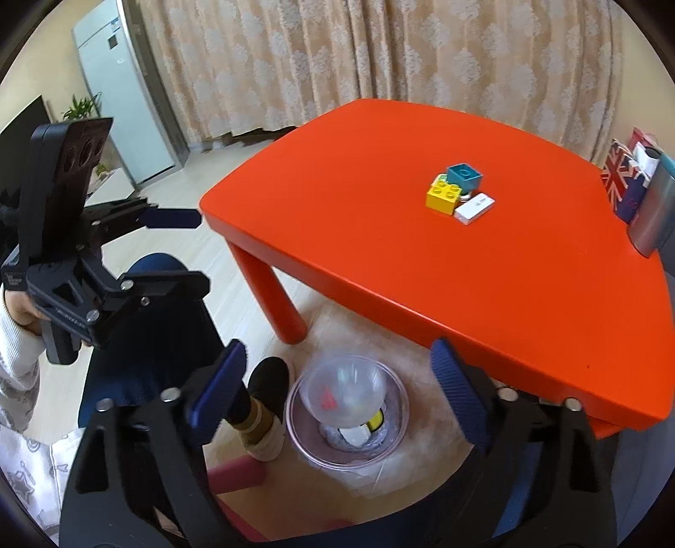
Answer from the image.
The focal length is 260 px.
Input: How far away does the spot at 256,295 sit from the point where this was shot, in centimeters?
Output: 52.3 cm.
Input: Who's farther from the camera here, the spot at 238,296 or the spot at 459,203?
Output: The spot at 238,296.
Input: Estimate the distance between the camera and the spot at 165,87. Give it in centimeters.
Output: 129.9 cm.
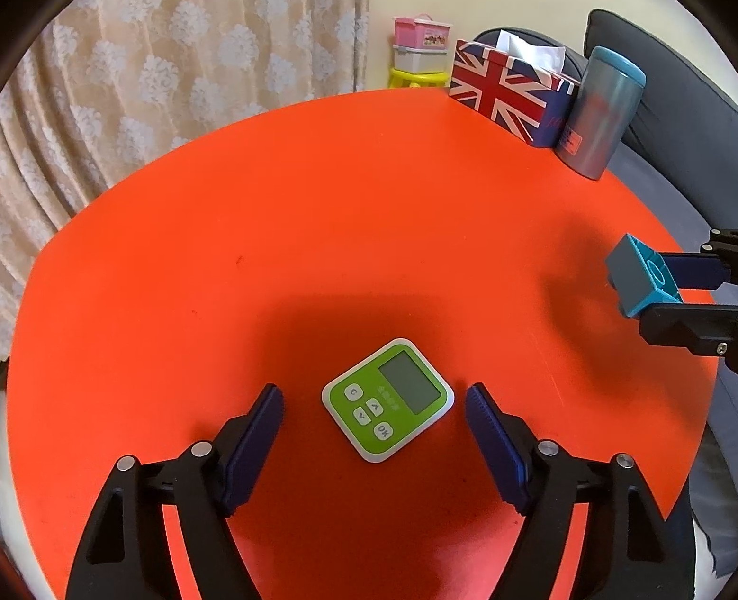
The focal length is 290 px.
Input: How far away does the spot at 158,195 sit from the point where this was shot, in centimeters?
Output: 20.4 cm.
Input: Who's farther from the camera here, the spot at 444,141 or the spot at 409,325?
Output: The spot at 444,141.
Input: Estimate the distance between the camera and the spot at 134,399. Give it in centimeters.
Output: 11.1 cm.
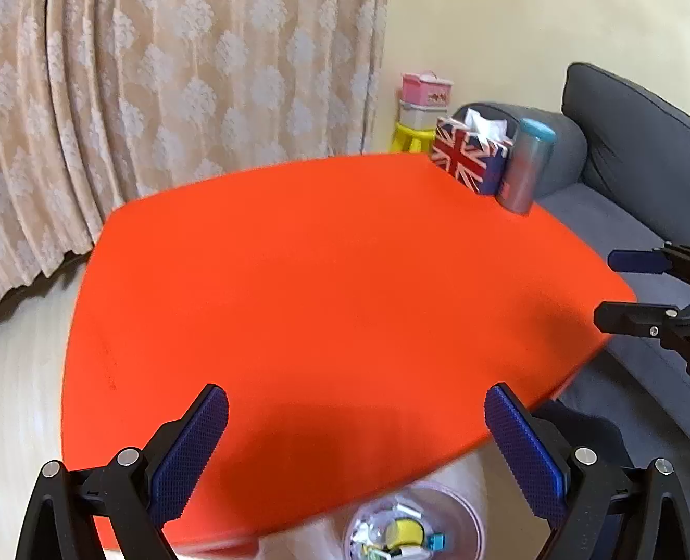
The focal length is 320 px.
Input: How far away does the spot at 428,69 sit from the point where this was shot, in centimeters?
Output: 134.4 cm.
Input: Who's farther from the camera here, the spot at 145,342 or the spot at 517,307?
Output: The spot at 517,307.
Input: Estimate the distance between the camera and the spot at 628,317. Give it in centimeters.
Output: 11.6 cm.
